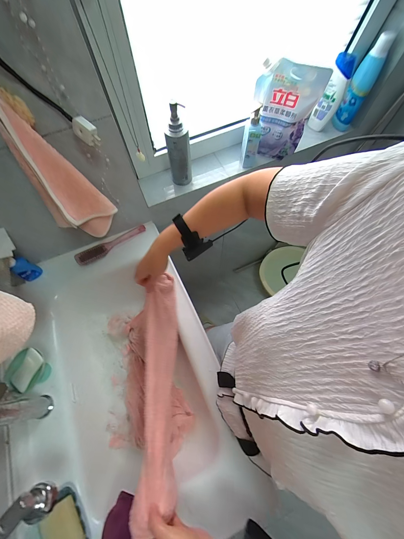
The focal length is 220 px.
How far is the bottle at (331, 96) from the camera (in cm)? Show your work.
Edge pixels: (350, 53), (315, 131)
True size ≈ 29.8 cm
Apparent size = √((350 − 315)² + (131 − 53)²) = 85 px
Depth = focal length × true size / apparent size = 220 × 29.8 / 85 = 77.1 cm
